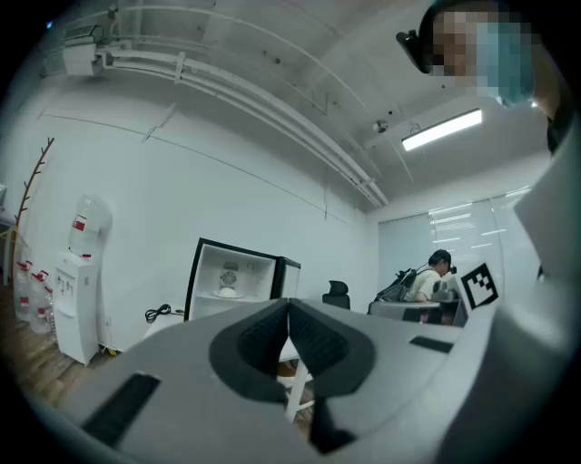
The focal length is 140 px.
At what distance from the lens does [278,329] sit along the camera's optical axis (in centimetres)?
9.1

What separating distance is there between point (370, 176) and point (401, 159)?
38.33 inches

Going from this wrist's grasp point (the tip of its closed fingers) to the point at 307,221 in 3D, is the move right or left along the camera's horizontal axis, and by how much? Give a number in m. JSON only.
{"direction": "right", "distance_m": 0.239}

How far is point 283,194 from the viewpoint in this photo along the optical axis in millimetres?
1705

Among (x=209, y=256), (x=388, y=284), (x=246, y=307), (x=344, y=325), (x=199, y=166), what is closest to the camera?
(x=344, y=325)

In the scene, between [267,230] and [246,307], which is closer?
[246,307]

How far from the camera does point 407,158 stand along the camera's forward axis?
83.23 inches

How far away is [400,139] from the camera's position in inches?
70.70

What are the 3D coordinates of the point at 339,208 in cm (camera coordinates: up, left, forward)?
(41.3, -89.9, 236.6)

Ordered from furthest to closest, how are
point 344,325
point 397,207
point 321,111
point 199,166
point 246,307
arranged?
point 397,207 → point 321,111 → point 199,166 → point 246,307 → point 344,325

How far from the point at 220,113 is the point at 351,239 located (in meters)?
2.887

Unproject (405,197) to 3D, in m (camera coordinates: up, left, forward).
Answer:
(0.724, -2.419, 2.306)

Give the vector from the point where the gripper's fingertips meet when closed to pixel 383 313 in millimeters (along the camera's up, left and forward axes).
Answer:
(-65, -128, 48)

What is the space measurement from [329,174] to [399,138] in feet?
4.992

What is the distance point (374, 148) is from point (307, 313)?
3.428 metres

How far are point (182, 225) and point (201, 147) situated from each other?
0.888 meters

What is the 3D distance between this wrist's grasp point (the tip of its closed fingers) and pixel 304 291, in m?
1.640

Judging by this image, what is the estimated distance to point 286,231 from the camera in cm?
161.7

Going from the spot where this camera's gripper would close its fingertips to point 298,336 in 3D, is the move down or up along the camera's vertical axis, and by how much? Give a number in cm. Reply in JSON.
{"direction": "down", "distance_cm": 2.8}

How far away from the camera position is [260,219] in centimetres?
144.9

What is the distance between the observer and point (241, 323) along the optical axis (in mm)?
67

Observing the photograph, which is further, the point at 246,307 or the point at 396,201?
the point at 396,201

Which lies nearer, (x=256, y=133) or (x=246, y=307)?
(x=246, y=307)

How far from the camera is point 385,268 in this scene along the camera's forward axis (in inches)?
88.62

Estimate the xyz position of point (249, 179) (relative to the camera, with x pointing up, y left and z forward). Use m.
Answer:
(0.590, 0.452, 1.464)

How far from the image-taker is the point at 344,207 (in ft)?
8.138

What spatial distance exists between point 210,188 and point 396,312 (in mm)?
1499
